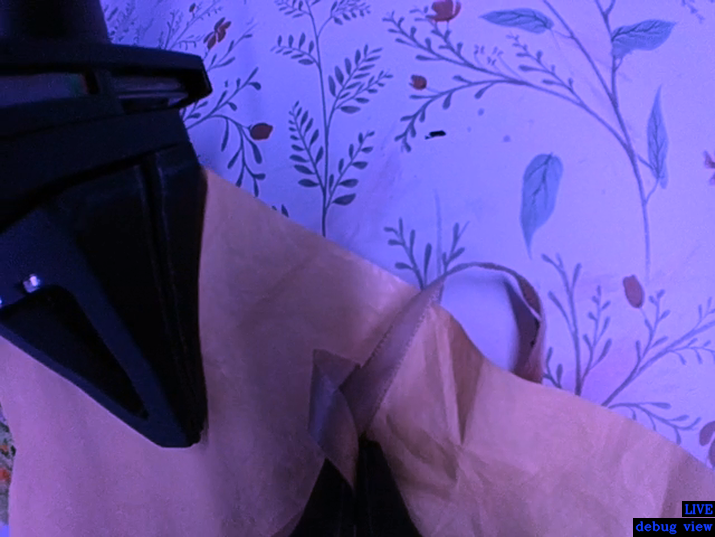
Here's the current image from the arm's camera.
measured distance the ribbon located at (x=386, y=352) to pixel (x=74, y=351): 3.3 inches
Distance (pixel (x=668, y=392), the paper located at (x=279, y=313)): 4.3 inches
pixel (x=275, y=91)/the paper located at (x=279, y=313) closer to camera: the paper located at (x=279, y=313)
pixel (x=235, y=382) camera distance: 4.2 inches
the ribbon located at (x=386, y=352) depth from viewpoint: 3.7 inches
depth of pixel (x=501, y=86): 3.9 inches
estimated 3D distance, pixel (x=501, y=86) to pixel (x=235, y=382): 4.6 inches
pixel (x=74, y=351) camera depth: 3.1 inches
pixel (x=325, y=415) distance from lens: 3.8 inches
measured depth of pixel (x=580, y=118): 3.4 inches
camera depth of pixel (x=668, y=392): 2.7 inches
